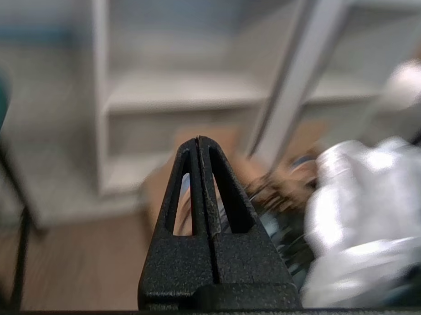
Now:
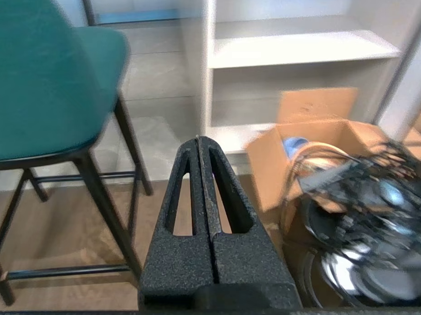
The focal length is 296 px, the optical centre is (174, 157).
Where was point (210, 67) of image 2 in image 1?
[102, 110]
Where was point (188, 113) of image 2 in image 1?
[83, 147]
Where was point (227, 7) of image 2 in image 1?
[118, 46]
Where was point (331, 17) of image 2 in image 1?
[213, 62]
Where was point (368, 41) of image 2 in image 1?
[243, 88]
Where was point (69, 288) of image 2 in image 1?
out of view
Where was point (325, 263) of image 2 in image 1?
hidden
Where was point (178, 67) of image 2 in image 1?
[71, 97]
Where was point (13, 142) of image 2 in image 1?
out of view
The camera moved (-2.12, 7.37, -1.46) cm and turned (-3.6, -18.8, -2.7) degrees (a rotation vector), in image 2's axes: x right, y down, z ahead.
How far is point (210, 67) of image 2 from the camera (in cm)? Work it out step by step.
Match in image 1: (102, 110)
Lens distortion: small
Without the rotation = (102, 110) rotated by (3.6, 18.8, 2.7) degrees = (203, 91)
Shift in y = 91 - 67 = 24 px
Pixels from centre = 91 - 157 = -66 px
Depth = (focal length * move down - pixels from centre * move ahead) / shift = (296 * 7.37 - (-66) * (-1.46)) / 24 = (2181.52 - 96.36) / 24 = 2085.16 / 24 = 86.9 cm
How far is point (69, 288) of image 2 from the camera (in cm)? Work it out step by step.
Match in image 1: out of view, so can't triangulate
Depth ~ 86.9 cm
